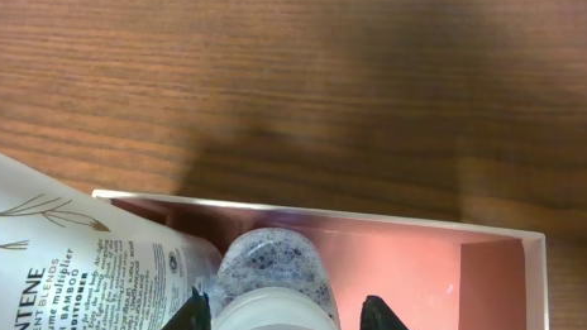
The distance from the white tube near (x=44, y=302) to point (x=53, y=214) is 2 centimetres.
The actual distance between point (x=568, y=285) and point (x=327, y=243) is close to 15 centimetres.
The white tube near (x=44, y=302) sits 9 centimetres from the camera.
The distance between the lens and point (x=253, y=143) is 27 centimetres.
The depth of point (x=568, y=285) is 25 centimetres.
